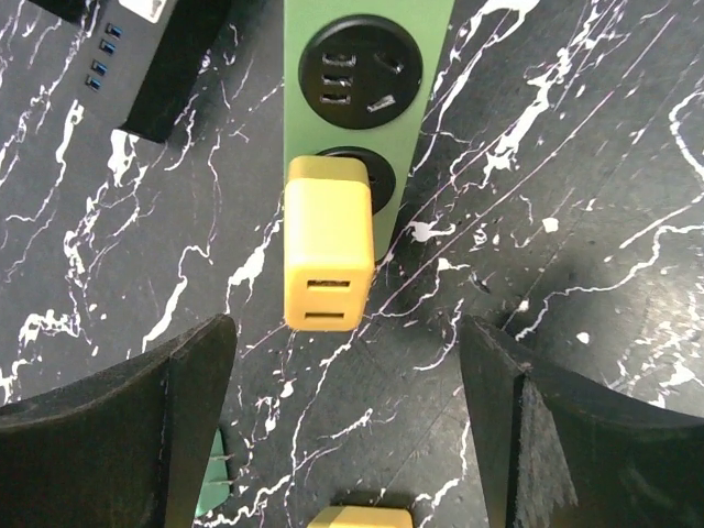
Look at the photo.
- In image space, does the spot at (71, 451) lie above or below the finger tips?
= below
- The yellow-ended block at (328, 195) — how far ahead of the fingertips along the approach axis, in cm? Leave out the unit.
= 2.8
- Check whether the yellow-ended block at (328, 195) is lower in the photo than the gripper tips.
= no
